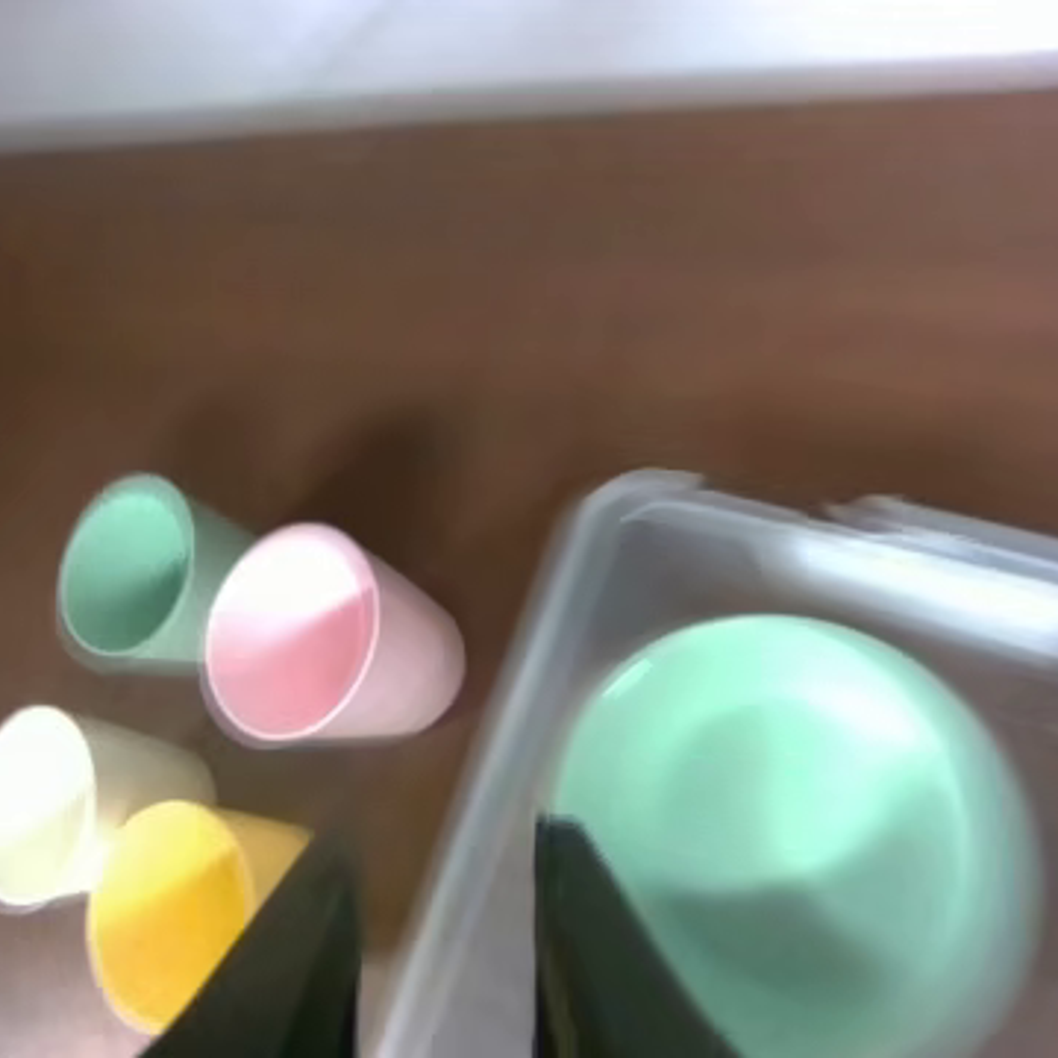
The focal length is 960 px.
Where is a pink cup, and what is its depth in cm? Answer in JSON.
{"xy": [330, 642], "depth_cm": 37.7}
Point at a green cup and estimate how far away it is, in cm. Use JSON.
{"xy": [154, 545], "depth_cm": 42.0}
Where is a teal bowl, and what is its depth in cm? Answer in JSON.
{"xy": [789, 789], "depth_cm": 28.2}
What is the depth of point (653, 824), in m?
0.297
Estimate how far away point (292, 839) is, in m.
0.372
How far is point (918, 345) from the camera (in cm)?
34.1
